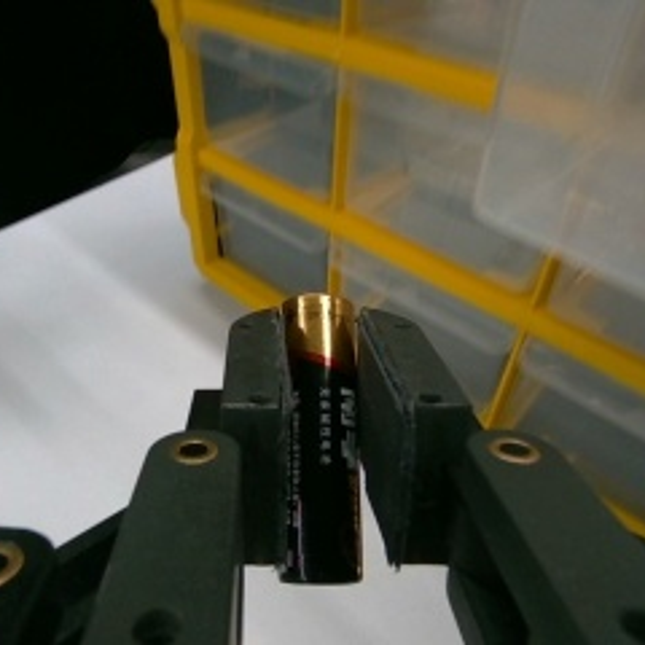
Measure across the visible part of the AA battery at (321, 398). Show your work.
Physical span ≈ 5.4 cm
Edge pixels: (321, 294), (321, 581)
Apparent span = 581 - 294 = 287 px
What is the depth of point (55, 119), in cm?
135.2
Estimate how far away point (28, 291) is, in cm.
48.5
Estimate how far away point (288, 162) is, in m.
0.35
